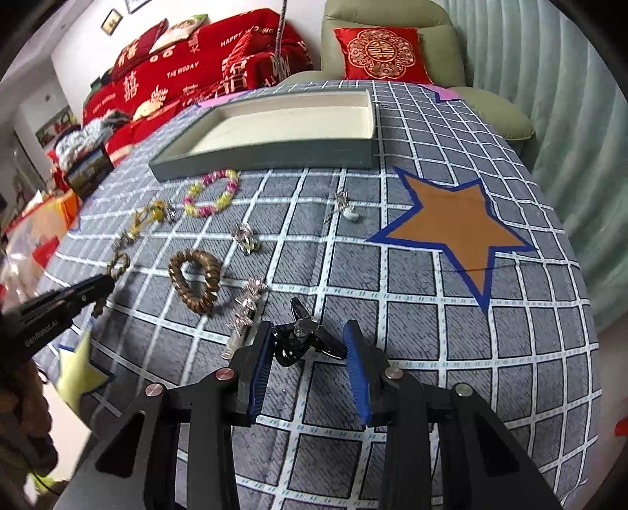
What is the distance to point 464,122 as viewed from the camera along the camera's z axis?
29.3 cm

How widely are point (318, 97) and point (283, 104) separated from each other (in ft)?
0.212

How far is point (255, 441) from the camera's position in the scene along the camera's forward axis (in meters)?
0.109

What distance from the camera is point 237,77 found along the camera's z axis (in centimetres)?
76.9

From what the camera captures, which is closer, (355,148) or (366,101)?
(355,148)

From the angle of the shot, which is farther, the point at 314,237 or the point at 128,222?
the point at 128,222

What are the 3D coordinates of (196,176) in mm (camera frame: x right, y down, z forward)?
(-141, -116, 268)

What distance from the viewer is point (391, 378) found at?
7.2 centimetres

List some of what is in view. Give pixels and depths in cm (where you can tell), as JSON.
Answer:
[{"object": "brown coiled bracelet", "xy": [196, 282]}, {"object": "silver chain", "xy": [243, 314]}, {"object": "black bow hair clip", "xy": [300, 341], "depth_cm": 11.4}]

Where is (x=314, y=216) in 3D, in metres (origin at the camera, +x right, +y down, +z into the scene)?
(0.006, -0.043, 0.195)

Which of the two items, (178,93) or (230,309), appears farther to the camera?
(178,93)

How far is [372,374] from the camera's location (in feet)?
0.246

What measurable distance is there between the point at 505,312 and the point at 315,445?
150mm

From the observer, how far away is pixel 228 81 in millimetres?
782

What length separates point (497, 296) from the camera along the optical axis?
13.3 cm

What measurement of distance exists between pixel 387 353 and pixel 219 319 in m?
0.110

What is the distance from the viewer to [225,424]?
0.178 ft

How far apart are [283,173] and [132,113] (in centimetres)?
224.1
